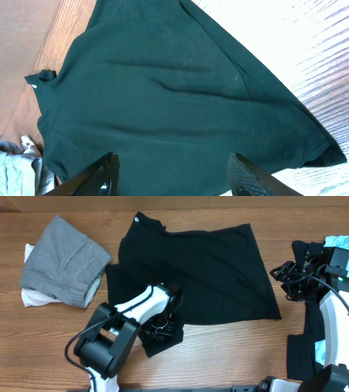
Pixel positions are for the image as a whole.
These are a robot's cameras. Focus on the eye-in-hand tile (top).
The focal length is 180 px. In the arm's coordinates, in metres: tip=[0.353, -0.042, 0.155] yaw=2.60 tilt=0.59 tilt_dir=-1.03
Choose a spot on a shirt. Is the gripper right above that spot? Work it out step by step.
Shirt: pixel (164, 92)
Where the gripper would land: (236, 106)
Offset right in the picture ≈ -0.115 m
Offset up in the picture ≈ 0.010 m
Picture right, in the arm's axes = (cos(yaw), sin(yaw)) = (cos(2.60), sin(2.60)) = (-0.857, 0.516)
Picture up, in the arm's axes = (-sin(yaw), cos(yaw)) = (-0.516, -0.857)
Move = offset right × picture right + offset up × picture up = -0.115 × (-0.857, 0.516) + 0.010 × (-0.516, -0.857) = (0.093, -0.068) m
Target = tip + move = (0.353, -0.042) + (0.093, -0.068) = (0.446, -0.110) m
Length of the move = √(0.093² + (-0.068)²) = 0.115 m
Lined up (within 0.02 m)? 0.115 ≥ 0.02, so no
